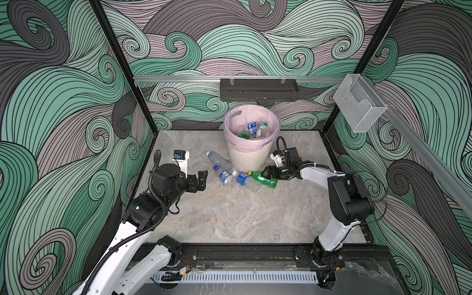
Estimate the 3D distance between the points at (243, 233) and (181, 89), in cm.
84.0
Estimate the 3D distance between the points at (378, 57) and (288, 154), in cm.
62.1
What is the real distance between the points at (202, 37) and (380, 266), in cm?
123.5
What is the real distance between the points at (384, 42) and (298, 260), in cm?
101.9
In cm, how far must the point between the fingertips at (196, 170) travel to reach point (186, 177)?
10.5
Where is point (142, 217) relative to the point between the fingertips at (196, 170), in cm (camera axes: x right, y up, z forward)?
-7.8, -7.6, -26.2
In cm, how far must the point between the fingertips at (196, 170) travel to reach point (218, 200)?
29.5
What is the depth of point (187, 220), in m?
0.85
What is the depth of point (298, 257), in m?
0.74
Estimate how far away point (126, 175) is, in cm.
95.8
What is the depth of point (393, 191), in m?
0.76
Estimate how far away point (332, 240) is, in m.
0.59
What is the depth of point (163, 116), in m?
1.19
